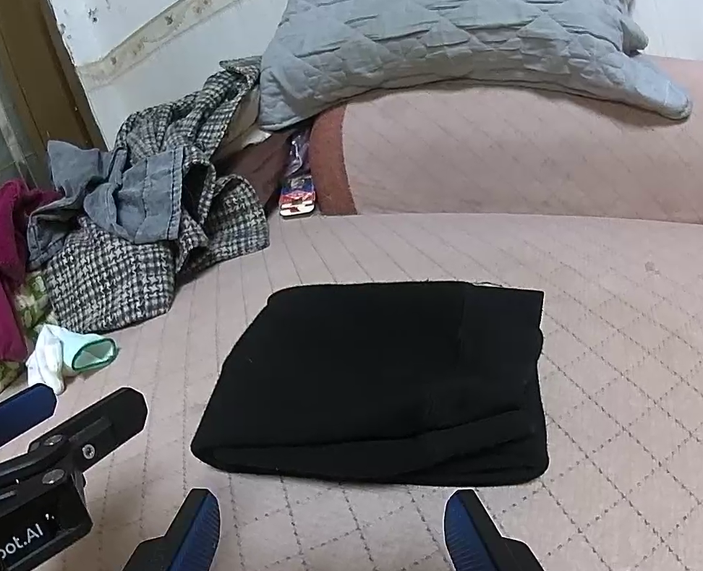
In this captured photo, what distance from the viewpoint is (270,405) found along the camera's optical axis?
0.241m

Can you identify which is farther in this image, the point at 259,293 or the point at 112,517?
the point at 259,293

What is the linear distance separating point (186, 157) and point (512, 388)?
0.560 metres

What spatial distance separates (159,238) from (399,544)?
0.489 meters

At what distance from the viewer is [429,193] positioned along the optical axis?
0.636 m

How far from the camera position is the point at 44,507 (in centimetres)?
8.3

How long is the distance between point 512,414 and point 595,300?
0.664 ft

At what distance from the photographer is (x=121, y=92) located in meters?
1.171

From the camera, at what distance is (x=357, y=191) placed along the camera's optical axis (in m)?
0.693

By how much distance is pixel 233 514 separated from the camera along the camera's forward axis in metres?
0.227

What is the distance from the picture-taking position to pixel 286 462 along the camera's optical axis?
0.227 meters

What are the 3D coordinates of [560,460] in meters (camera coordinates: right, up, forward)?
(0.118, -0.091, 0.213)

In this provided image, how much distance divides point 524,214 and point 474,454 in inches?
18.06

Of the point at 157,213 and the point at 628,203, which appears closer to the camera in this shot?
the point at 628,203

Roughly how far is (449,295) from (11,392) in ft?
1.786

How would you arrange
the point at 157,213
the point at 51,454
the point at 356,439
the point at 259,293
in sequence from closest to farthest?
the point at 51,454
the point at 356,439
the point at 259,293
the point at 157,213

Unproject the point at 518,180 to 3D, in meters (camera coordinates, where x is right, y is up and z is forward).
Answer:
(0.224, 0.150, 0.565)

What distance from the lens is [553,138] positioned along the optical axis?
0.523m

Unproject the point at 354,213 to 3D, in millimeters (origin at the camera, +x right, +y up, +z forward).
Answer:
(5, 117, 716)

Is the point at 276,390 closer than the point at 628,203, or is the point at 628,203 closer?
the point at 276,390

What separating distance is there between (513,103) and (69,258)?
0.640 m

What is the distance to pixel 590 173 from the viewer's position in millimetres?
512

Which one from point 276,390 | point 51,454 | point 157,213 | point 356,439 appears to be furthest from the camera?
point 157,213
